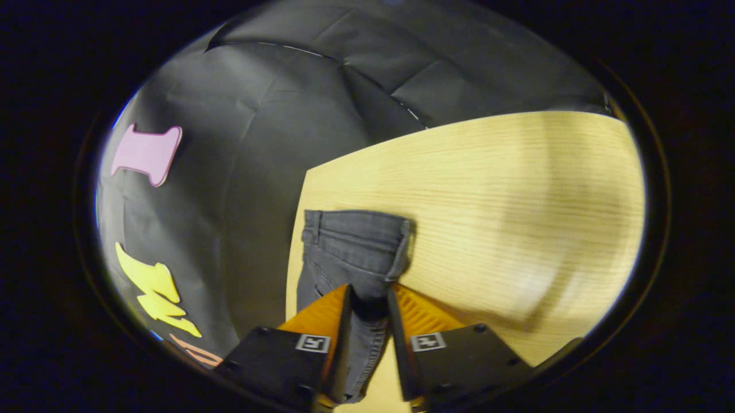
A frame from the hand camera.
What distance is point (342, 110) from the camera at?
20 inches
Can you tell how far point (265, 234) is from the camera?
18 inches
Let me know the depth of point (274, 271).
19 inches
